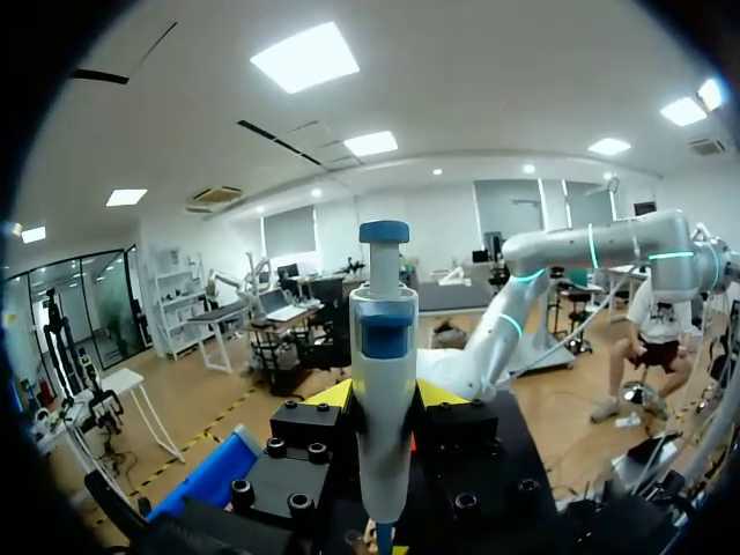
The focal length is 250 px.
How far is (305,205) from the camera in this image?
5.322 m

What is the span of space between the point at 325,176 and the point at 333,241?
198.4 cm

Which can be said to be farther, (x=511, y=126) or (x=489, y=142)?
(x=489, y=142)

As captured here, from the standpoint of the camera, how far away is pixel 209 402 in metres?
1.910

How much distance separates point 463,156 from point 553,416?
11.492ft

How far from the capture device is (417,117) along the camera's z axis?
2.136 meters

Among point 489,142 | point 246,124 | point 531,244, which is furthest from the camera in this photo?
point 489,142

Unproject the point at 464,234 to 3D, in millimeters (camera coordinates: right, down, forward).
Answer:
(1766, -1187, 4981)

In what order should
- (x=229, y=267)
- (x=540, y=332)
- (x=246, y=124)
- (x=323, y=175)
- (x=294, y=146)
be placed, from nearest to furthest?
(x=246, y=124) → (x=540, y=332) → (x=294, y=146) → (x=323, y=175) → (x=229, y=267)

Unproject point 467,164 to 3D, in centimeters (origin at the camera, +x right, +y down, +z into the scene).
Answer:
(148.0, -215.2, 366.8)

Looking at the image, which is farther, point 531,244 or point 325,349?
point 325,349

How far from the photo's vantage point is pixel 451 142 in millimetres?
2883

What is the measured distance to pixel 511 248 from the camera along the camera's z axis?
532 millimetres

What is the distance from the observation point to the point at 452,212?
4938mm

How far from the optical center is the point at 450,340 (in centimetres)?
232.8

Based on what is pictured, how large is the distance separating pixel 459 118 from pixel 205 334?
17.996 feet

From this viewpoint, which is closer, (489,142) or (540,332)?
(540,332)

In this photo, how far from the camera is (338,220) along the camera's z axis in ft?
17.635

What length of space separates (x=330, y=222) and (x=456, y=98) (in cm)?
414.8

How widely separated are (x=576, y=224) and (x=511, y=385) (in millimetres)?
5010

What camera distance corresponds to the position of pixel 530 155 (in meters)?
2.939

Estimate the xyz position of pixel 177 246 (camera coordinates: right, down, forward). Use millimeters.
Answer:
(-3869, -809, 3409)

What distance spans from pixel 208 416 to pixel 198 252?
373.2cm
